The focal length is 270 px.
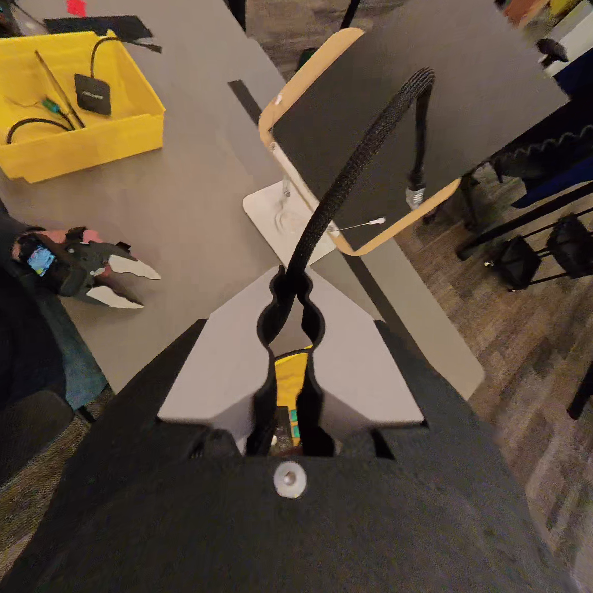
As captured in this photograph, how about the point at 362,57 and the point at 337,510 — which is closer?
the point at 337,510

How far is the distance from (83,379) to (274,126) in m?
0.60

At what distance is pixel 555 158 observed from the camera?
1.42 meters

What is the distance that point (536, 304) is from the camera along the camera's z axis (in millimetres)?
2055

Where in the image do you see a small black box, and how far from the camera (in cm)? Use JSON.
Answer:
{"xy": [92, 93], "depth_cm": 55.0}

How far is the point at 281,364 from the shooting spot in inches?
22.51

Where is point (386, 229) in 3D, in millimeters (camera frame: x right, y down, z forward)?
(160, -120, 488)

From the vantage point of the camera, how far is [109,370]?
46.7 cm

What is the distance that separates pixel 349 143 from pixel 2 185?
0.64 metres

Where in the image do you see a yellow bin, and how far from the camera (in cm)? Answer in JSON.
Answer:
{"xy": [82, 157], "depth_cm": 51.1}

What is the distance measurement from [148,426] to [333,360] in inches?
1.95

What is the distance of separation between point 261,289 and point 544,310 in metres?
2.70

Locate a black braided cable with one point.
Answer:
[343, 185]

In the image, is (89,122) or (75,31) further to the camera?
(75,31)

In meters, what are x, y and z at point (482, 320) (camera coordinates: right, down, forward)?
(1.218, 0.158, 1.814)

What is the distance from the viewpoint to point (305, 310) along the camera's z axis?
10.3 cm

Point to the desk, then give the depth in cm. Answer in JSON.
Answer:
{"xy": [183, 188], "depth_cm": 60.7}

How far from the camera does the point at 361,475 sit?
0.05 meters

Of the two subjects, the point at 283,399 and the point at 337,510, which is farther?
the point at 283,399

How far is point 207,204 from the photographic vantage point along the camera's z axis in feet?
2.03

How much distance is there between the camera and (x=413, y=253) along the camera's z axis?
5.809 ft
